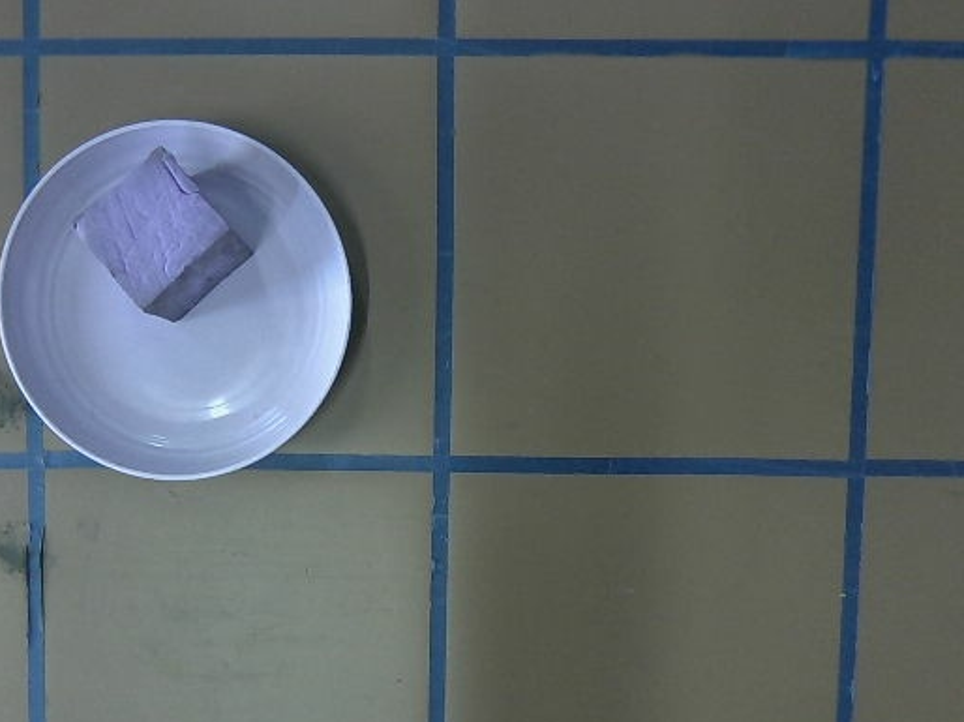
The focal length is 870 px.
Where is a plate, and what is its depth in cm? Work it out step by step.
Location: (190, 400)
Edge pixels: (173, 120), (173, 479)
Size in pixels = 479 - 120 = 359 px
Real size ≈ 19.8 cm
Depth = focal length · real size / size in pixels = 870 · 19.8 / 359 = 48.0 cm
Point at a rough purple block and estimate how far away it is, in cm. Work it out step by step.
Location: (152, 231)
Edge pixels: (116, 185), (207, 292)
Size in pixels = √((207 - 116)² + (292 - 185)²) = 140 px
Real size ≈ 7.3 cm
Depth = focal length · real size / size in pixels = 870 · 7.3 / 140 = 45.4 cm
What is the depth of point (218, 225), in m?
0.444
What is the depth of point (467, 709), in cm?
51.4
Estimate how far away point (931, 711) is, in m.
0.507
